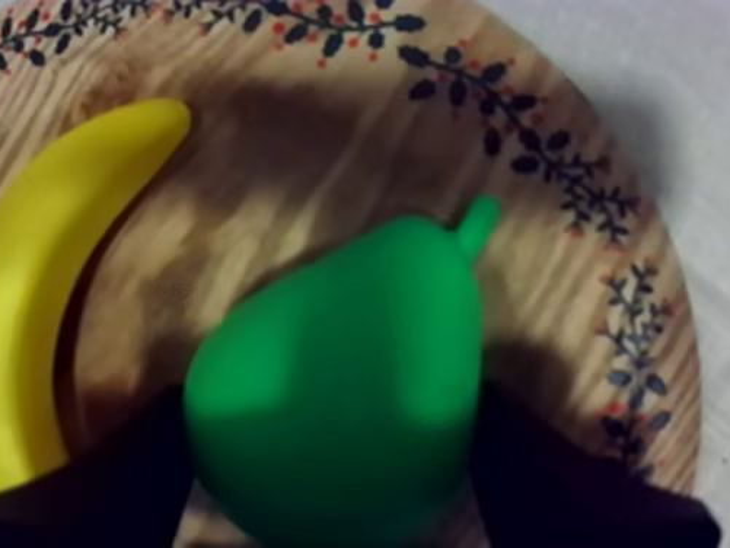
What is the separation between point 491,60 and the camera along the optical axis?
14.1 centimetres

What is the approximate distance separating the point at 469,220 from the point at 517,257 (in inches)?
0.66

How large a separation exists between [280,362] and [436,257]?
0.132 ft

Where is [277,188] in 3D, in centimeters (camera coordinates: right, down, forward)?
(-2.3, -2.3, 15.0)

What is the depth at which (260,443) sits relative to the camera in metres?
0.11

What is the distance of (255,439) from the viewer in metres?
0.11

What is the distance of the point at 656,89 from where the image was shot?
153 mm

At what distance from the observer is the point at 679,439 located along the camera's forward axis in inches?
5.35

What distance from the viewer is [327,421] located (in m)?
0.10

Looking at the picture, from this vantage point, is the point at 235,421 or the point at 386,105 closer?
the point at 235,421

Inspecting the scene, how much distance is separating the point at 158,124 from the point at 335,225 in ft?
0.18

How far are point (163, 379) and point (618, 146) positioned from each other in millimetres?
141

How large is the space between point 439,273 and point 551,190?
4.5cm

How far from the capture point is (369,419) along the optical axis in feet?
0.34

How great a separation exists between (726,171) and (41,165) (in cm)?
19.9

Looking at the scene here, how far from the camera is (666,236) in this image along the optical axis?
0.14 metres

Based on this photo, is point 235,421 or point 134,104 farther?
point 134,104

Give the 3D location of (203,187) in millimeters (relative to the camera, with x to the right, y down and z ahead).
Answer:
(-45, -24, 152)

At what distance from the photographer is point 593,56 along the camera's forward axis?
0.503ft

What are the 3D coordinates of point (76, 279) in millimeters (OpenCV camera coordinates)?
(-79, 1, 141)

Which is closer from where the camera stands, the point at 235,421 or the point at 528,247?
the point at 235,421
